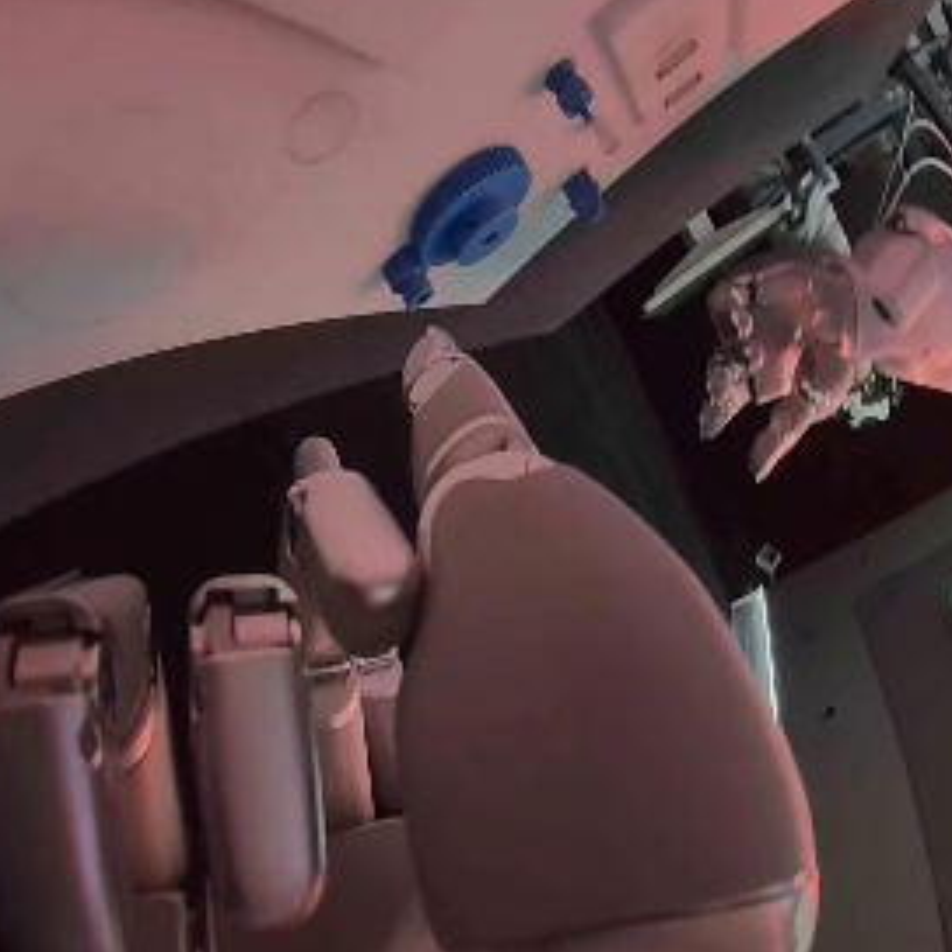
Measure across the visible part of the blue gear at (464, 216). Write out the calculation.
Actual size ≈ 5.8 cm
Opposite edges: (421, 260), (523, 159)
Size in pixels = √((523 - 421)² + (260 - 159)²) = 144 px
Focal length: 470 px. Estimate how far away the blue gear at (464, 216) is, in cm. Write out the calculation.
Depth = focal length × actual size / size in pixels = 470 × 5.8 / 144 = 18.9 cm
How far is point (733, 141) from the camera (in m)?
0.328
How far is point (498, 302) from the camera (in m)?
0.431
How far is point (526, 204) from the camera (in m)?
0.247
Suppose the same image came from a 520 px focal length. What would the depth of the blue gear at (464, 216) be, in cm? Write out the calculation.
Depth = focal length × actual size / size in pixels = 520 × 5.8 / 144 = 20.9 cm
